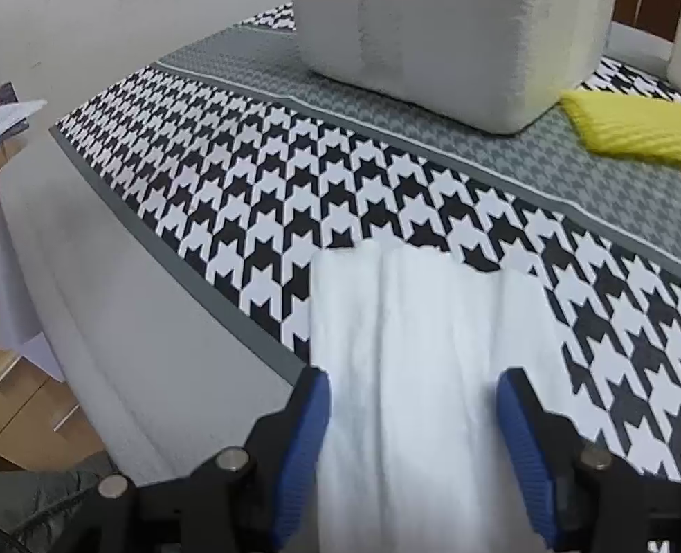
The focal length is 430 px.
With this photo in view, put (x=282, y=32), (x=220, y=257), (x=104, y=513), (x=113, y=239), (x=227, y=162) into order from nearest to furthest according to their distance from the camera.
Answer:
(x=104, y=513) < (x=220, y=257) < (x=113, y=239) < (x=227, y=162) < (x=282, y=32)

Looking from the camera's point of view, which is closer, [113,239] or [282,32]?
[113,239]

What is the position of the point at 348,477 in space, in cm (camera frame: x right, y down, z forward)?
(0.1, 5.7, 11.1)

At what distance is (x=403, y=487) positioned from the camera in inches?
4.09

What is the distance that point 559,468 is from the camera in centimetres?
7.0

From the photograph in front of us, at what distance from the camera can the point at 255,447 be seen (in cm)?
8.7

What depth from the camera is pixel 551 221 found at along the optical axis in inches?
6.46

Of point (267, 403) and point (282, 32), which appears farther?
point (282, 32)

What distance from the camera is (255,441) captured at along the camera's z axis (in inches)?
3.48

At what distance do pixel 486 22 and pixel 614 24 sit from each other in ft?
1.158

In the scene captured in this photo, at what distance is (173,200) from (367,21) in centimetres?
14.9

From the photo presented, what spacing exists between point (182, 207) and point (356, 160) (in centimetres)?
9.2

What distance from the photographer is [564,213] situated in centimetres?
16.6

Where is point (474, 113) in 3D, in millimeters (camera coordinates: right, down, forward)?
(69, -88, 206)

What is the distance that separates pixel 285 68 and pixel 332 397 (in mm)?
271

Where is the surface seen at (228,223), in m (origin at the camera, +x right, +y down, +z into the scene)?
(-0.052, -0.024, 0.191)

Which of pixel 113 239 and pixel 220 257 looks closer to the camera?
pixel 220 257

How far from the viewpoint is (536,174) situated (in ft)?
0.612

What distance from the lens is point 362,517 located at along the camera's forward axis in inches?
4.08

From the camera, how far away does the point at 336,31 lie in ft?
0.784

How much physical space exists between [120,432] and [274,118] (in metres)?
0.198

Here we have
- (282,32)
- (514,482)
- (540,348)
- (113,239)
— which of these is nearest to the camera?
(514,482)
